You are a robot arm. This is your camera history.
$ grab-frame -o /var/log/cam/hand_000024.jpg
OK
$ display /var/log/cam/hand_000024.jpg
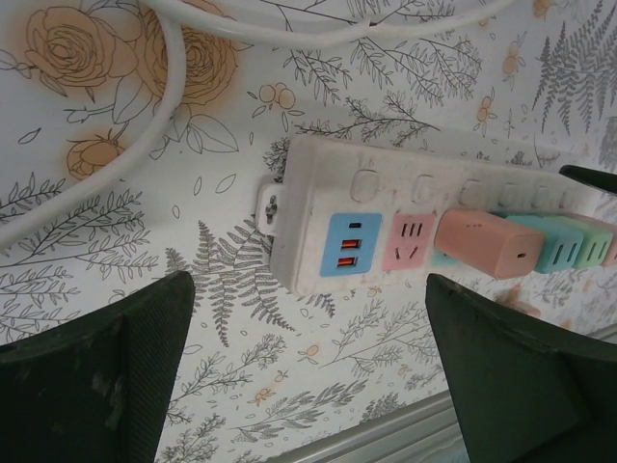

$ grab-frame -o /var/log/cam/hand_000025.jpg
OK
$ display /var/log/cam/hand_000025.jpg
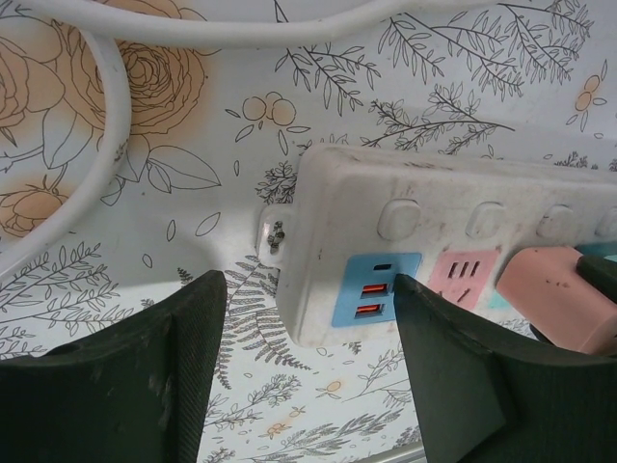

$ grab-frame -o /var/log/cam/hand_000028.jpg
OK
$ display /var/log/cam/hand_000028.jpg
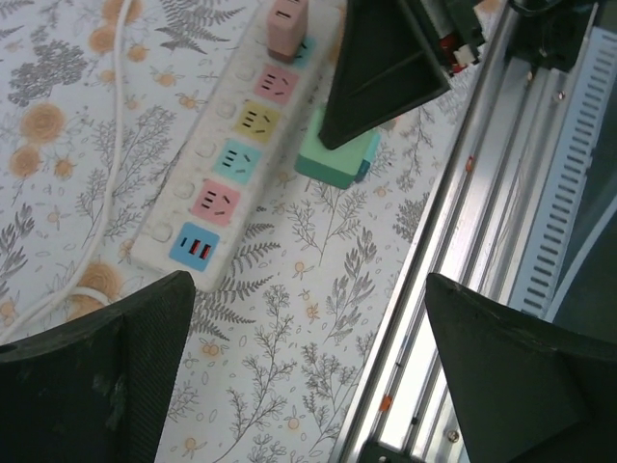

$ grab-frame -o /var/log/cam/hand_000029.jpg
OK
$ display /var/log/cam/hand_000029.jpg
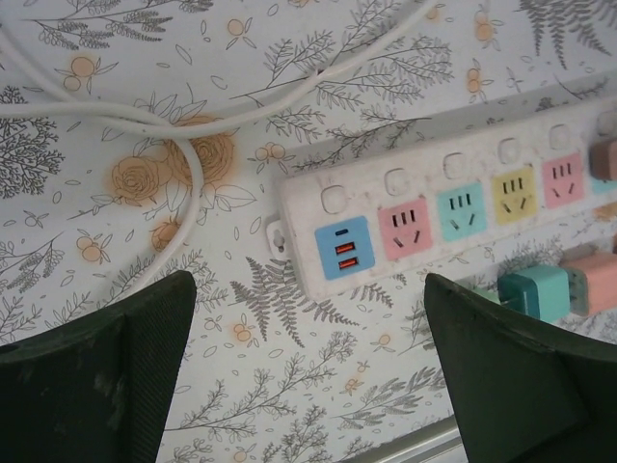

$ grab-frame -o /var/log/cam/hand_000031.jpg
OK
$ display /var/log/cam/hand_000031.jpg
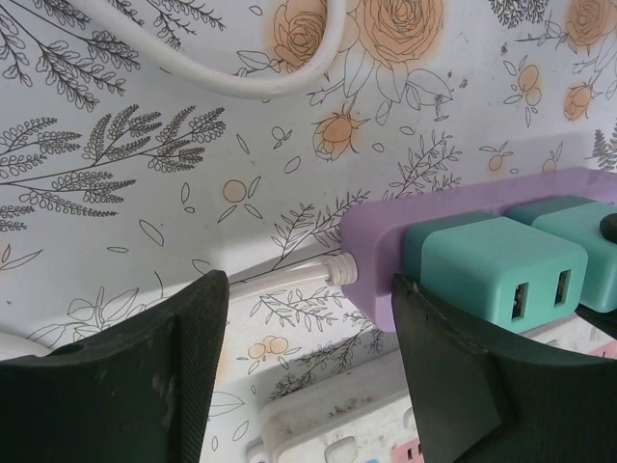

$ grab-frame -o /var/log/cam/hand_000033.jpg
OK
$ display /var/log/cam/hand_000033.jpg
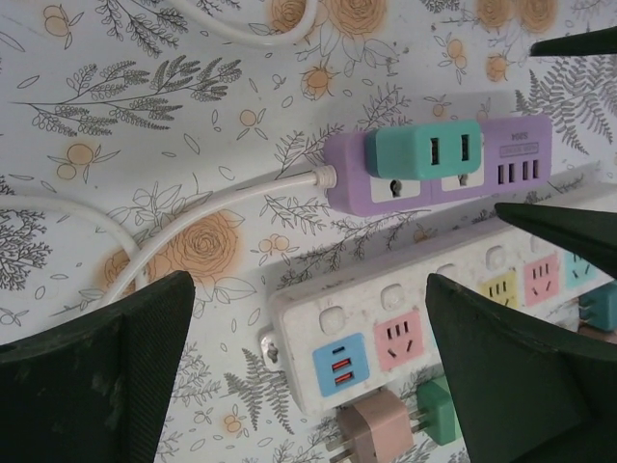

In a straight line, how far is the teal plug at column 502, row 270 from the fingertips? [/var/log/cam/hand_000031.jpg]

It's 7.0 cm.

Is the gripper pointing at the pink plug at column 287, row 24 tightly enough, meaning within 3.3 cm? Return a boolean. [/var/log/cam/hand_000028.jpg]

True

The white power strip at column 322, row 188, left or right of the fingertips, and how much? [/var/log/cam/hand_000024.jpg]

Approximately 0.6 cm to the right.

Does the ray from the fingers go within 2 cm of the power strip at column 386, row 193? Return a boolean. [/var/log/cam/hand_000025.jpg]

False

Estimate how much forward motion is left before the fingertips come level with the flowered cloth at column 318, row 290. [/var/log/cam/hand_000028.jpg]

Close to 10.2 cm.

